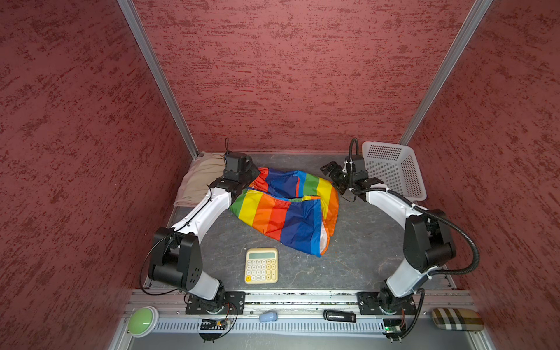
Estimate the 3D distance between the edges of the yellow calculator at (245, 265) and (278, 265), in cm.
13.0
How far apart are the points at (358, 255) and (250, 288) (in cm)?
44.9
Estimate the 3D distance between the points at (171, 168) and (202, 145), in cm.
26.8
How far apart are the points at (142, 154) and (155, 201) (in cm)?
21.1
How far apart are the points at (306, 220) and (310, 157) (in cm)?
42.7
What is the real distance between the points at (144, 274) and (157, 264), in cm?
53.1
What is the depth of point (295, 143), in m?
1.227
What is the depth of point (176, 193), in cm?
103.2
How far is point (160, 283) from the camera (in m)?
0.794
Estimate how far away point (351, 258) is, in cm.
86.5
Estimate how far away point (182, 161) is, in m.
1.151
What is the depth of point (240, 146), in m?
1.236
